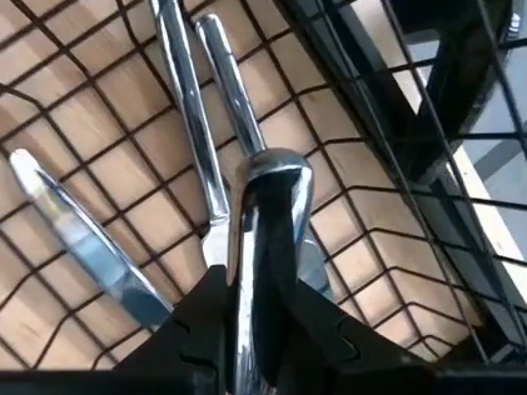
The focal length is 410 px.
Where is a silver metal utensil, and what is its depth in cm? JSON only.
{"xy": [104, 260], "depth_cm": 19.4}
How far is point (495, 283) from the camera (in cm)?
22.4
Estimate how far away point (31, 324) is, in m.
0.202
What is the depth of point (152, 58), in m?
0.179
